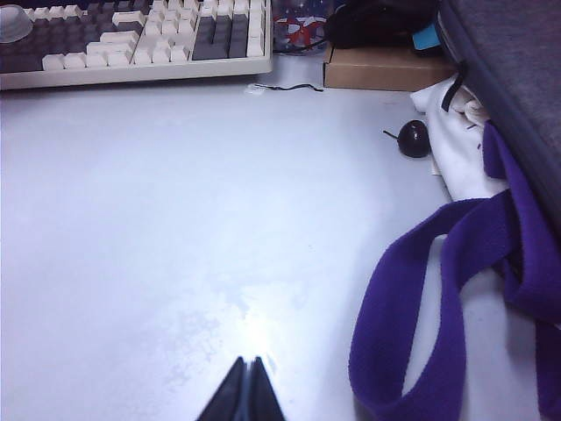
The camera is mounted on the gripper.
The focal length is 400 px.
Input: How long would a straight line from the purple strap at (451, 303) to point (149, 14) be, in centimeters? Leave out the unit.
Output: 45.3
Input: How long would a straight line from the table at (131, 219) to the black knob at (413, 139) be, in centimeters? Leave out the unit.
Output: 23.5
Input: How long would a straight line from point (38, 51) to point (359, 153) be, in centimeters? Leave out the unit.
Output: 36.7
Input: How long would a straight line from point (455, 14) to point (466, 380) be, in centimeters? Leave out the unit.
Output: 25.6
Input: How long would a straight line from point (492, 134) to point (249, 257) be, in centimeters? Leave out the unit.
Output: 17.5
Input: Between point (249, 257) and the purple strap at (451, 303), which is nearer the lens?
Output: purple strap at (451, 303)
